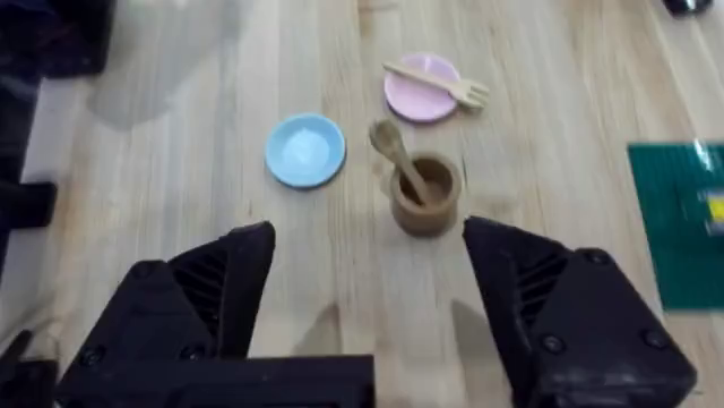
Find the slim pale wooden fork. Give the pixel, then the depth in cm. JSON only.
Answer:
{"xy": [460, 91], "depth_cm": 41.2}

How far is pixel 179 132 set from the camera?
0.43 m

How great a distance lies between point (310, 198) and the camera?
0.40 meters

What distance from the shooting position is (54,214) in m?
0.41

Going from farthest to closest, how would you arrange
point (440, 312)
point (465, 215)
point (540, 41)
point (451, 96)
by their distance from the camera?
point (540, 41) → point (451, 96) → point (465, 215) → point (440, 312)

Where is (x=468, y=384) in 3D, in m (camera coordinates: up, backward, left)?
(-0.155, -0.344, -0.085)

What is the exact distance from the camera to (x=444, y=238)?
0.38m

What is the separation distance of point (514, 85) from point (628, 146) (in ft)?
0.41

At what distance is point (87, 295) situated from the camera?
381 millimetres

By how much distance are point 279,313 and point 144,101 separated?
27.2 cm

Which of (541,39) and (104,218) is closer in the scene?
(104,218)

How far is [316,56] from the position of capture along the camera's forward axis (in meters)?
0.45

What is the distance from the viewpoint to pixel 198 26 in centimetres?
47.2

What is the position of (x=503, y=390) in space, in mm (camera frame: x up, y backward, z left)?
(-159, -342, -113)

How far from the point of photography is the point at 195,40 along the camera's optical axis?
1.530ft

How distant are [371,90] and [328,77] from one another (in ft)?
0.16

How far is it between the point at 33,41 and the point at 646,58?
2.131 ft

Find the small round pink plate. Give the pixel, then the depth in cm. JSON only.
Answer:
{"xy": [417, 100], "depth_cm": 42.3}

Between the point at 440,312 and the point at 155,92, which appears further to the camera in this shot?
the point at 155,92

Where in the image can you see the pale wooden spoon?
(398, 156)

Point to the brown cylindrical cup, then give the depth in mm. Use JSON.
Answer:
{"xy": [427, 196], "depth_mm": 360}
